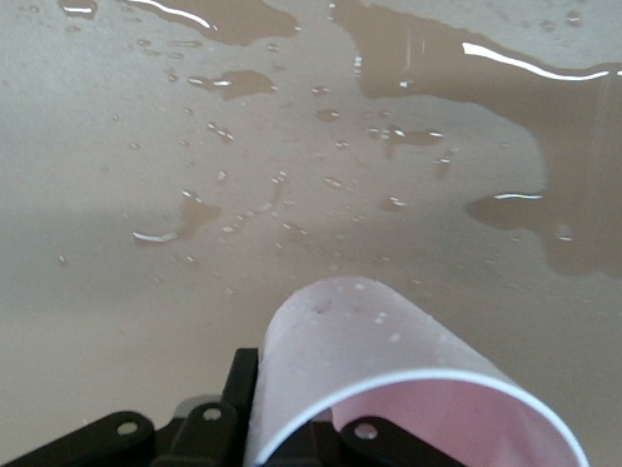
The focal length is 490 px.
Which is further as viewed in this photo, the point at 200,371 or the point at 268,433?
the point at 200,371

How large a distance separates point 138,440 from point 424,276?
0.277 meters

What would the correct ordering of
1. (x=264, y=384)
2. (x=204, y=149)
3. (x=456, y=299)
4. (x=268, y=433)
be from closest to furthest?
1. (x=268, y=433)
2. (x=264, y=384)
3. (x=204, y=149)
4. (x=456, y=299)

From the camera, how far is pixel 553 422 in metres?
0.111

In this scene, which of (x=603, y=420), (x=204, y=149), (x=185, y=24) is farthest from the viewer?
(x=603, y=420)

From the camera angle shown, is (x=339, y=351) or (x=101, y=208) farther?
(x=101, y=208)

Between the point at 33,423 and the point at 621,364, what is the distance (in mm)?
461

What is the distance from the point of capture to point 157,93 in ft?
0.998

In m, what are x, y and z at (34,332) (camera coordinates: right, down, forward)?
(-0.203, 0.072, 0.349)

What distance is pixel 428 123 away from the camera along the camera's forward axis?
0.323 m

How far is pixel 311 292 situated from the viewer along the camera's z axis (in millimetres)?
164

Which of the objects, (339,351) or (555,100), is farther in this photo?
(555,100)

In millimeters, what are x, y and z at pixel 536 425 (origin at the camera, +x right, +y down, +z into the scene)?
(55, 46, 121)

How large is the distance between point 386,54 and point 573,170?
155 mm

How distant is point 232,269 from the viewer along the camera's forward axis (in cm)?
34.5

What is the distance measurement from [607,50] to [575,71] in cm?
2.4

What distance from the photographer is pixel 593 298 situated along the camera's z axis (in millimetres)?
372

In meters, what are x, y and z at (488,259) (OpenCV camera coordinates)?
(0.128, 0.019, 0.356)

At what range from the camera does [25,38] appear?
288mm

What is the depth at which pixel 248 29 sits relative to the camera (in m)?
0.296

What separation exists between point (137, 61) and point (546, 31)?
0.262m

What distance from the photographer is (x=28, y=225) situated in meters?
0.325

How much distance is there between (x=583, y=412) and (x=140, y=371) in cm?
35.2
